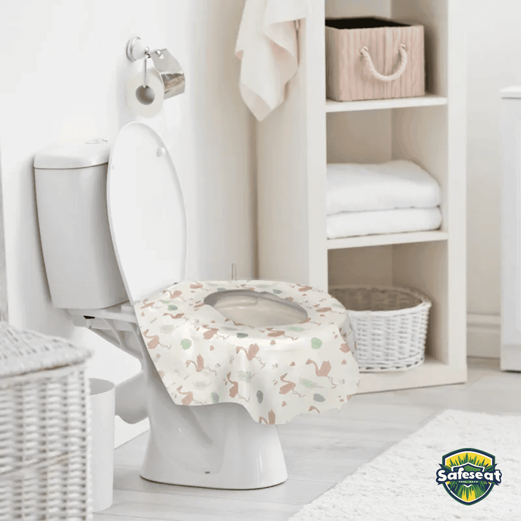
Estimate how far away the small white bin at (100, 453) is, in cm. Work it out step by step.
Edge pixels: (101, 378), (101, 510)
Actual size ≈ 26.2 cm
Size in the image = 510 − 378 = 132 px
Focal length ≈ 1770 px
Depth = focal length × actual size / size in the image = 1770 × 26.2 / 132 = 351.3 cm
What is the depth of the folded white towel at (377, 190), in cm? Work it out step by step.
Edge pixels: (326, 189), (438, 183)
Actual size ≈ 30.0 cm
Size in the image = √((438 − 326)² + (189 − 183)²) = 112 px
Depth = focal length × actual size / size in the image = 1770 × 30.0 / 112 = 474.1 cm
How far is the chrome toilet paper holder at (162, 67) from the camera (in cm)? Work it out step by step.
Edge pixels: (133, 37), (150, 103)
Actual size ≈ 15.6 cm
Size in the image = √((150 − 133)² + (103 − 37)²) = 68 px
Depth = focal length × actual size / size in the image = 1770 × 15.6 / 68 = 406.1 cm
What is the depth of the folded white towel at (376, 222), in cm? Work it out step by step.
Edge pixels: (326, 226), (441, 216)
Actual size ≈ 30.9 cm
Size in the image = √((441 − 326)² + (226 − 216)²) = 115 px
Depth = focal length × actual size / size in the image = 1770 × 30.9 / 115 = 475.6 cm
